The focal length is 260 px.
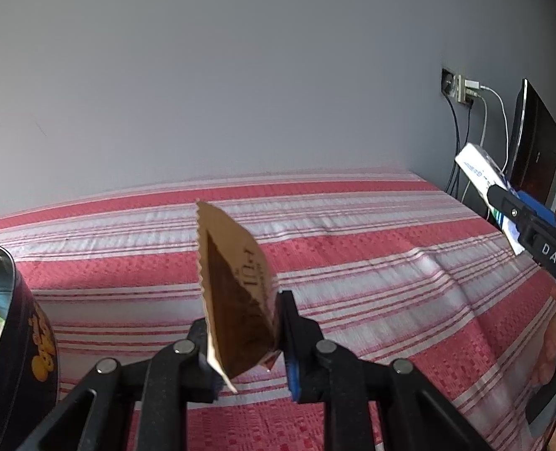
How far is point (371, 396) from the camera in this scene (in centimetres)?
6.5

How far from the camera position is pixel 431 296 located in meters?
0.214

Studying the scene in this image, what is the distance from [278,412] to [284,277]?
12.6cm

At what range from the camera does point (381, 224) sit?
330 mm

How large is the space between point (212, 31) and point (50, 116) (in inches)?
12.12

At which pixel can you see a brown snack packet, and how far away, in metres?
(234, 295), 0.075 metres

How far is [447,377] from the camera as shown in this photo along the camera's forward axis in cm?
13.7

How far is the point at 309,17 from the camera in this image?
13.30 inches

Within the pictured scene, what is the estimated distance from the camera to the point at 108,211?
12.69 inches

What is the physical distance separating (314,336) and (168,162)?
0.399 meters

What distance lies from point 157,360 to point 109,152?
41.1cm

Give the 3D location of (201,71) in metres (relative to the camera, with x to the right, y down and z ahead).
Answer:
(-0.114, -0.247, 0.340)

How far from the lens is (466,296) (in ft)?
0.679

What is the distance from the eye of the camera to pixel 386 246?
0.943 feet

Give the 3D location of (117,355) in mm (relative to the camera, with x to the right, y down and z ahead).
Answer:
(-115, 95, 141)

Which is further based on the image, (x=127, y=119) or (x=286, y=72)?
(x=286, y=72)

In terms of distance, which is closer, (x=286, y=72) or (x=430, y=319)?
(x=430, y=319)

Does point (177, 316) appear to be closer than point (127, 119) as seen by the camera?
Yes

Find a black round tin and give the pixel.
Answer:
(17, 336)
